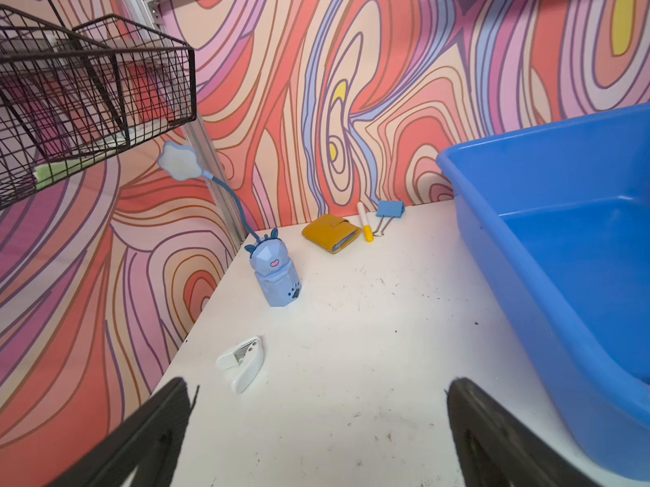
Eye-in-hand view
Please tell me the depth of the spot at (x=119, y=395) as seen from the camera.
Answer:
about 14.5 in
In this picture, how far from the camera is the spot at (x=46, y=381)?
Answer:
about 11.6 in
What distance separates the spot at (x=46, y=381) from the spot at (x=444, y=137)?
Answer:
about 26.7 in
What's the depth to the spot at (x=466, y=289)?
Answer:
about 14.5 in
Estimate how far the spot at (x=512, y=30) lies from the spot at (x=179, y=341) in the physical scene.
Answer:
about 29.3 in
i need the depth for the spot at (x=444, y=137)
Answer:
about 21.0 in
